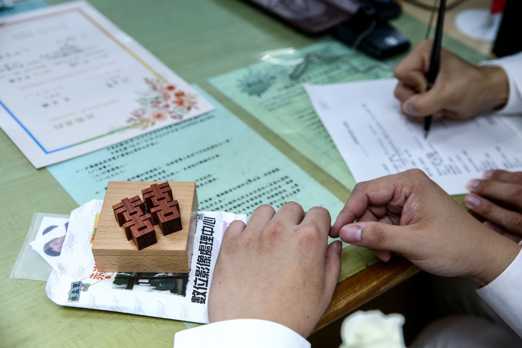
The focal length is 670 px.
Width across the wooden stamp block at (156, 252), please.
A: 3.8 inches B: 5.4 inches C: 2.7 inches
C

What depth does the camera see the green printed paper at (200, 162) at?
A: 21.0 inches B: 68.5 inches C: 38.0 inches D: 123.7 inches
A

